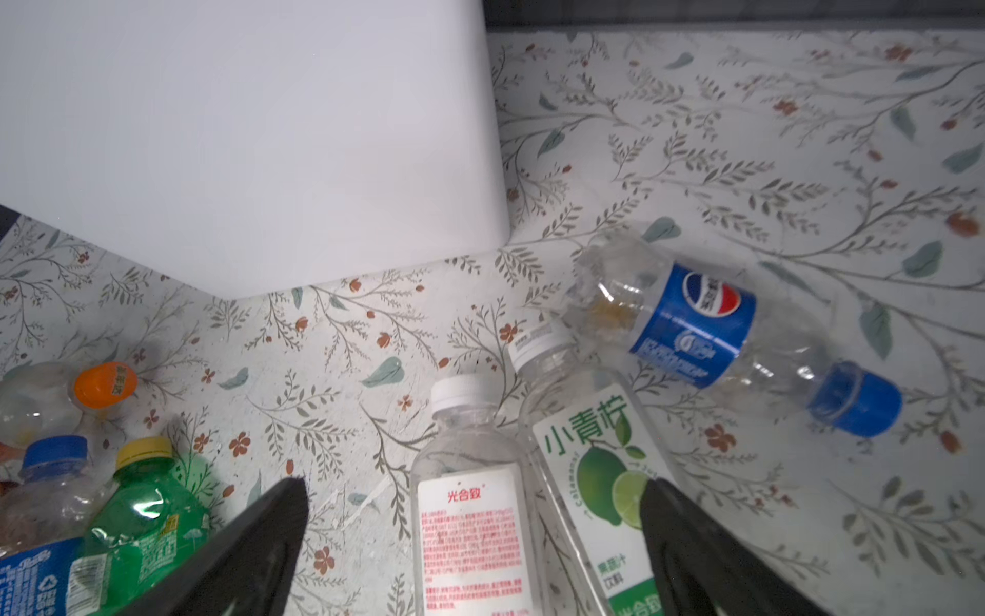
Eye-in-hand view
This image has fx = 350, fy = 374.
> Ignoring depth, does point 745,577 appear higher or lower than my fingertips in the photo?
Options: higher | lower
lower
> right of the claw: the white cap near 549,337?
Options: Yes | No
Yes
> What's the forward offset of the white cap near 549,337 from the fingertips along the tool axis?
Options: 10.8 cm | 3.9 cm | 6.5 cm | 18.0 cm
10.8 cm
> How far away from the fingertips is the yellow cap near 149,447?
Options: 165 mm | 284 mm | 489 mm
284 mm
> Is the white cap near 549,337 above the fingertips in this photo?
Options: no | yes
yes
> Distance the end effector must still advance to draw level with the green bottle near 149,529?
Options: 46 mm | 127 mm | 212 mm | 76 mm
76 mm
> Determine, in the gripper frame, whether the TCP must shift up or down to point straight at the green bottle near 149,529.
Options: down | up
down
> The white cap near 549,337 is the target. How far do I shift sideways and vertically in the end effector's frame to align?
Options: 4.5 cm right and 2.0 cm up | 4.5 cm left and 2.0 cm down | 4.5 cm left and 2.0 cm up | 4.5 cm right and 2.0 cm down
4.5 cm right and 2.0 cm down
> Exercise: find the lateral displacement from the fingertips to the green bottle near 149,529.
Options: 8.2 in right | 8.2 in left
8.2 in left
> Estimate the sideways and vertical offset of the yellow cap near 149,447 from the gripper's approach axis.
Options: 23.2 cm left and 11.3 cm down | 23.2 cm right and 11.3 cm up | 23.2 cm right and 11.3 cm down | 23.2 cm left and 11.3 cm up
23.2 cm left and 11.3 cm down
